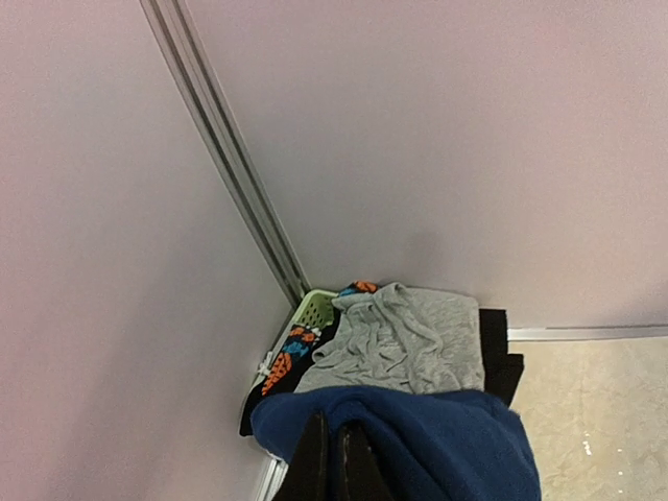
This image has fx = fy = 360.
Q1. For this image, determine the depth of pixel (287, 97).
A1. Pixel (287, 97) sits about 13.6 inches away.

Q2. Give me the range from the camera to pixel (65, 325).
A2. That's 8.4 inches.

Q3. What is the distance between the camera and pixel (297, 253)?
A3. Roughly 20.7 inches.

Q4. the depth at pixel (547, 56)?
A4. Roughly 9.5 inches from the viewpoint.

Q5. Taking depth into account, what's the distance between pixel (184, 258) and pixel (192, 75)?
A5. They're about 7.6 inches apart.

